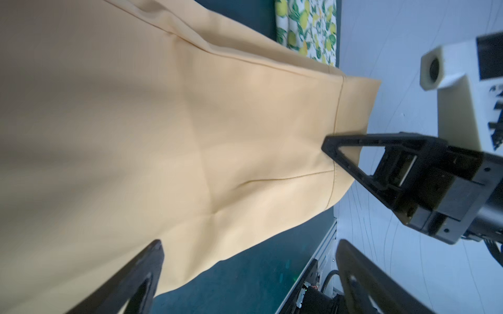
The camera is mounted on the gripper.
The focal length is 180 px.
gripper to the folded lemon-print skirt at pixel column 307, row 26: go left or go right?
right
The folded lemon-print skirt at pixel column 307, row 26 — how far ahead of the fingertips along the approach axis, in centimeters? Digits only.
23.7
